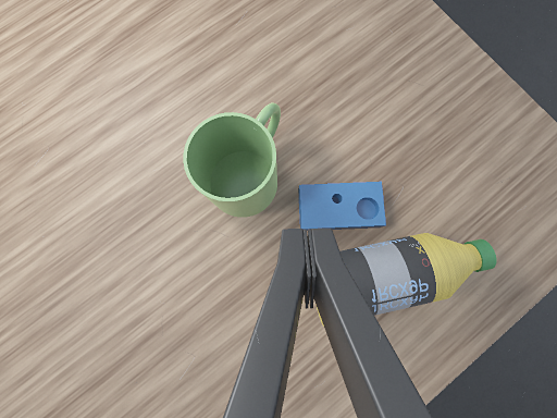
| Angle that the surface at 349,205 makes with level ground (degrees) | 0 |
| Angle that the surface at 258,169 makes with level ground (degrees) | 0 |
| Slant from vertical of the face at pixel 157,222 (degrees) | 90 |
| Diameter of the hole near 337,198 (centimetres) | 1.1 |
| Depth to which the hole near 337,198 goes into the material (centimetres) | 1.8 |
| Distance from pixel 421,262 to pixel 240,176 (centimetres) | 20.3 |
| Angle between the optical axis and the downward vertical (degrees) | 10 |
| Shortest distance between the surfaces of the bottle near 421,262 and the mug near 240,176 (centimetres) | 7.0 |
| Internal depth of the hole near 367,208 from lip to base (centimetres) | 1.1 |
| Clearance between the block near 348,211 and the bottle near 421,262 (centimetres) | 1.7 |
